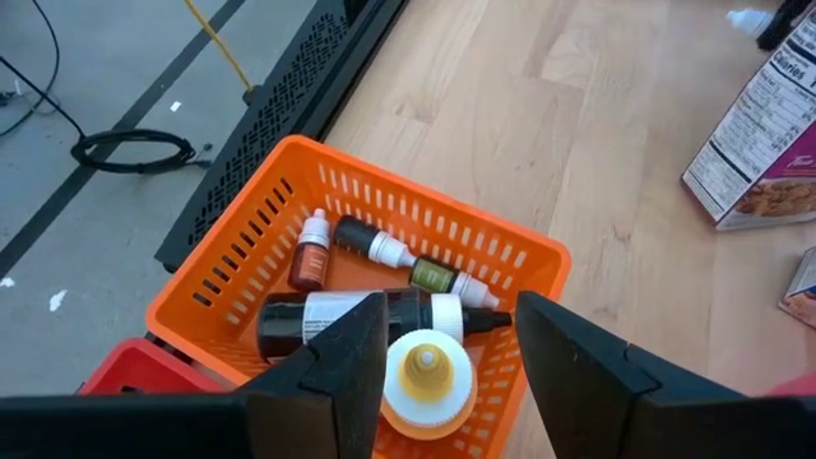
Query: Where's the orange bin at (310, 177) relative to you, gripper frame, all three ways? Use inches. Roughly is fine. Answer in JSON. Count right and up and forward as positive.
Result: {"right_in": -3, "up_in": 0, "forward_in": 5}
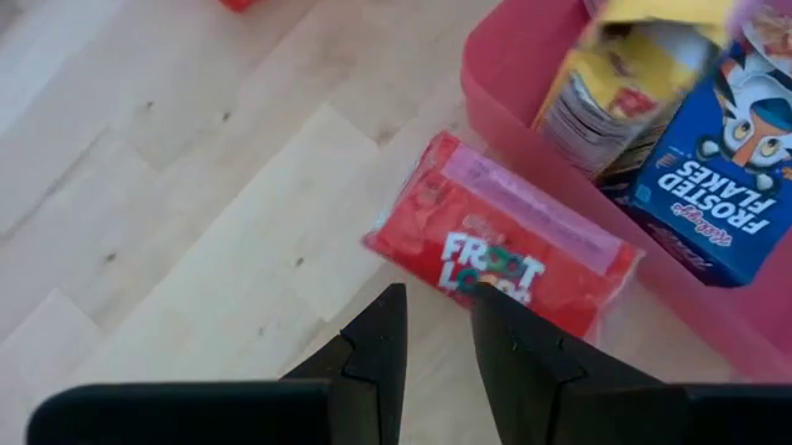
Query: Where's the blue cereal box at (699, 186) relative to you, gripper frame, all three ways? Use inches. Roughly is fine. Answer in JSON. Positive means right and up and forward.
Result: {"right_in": 5, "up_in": 0, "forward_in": 3}
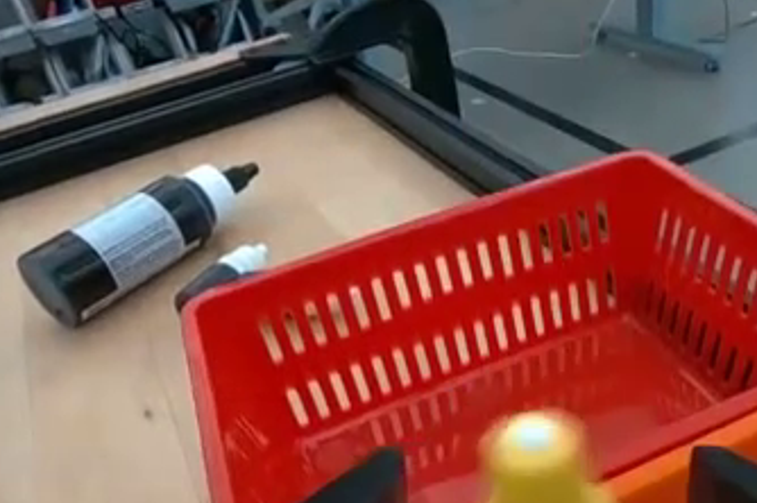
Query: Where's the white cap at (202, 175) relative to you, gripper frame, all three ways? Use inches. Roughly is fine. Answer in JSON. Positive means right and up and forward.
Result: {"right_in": -5, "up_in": 0, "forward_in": 10}
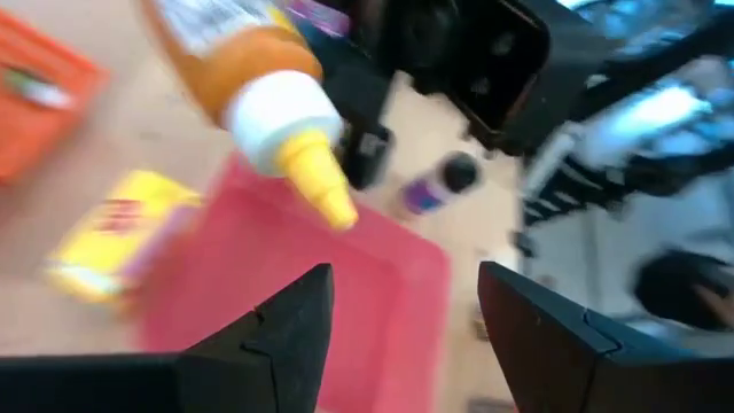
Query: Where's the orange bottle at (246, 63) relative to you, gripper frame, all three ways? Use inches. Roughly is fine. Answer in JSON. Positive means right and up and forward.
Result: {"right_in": -2, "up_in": 2, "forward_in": 0}
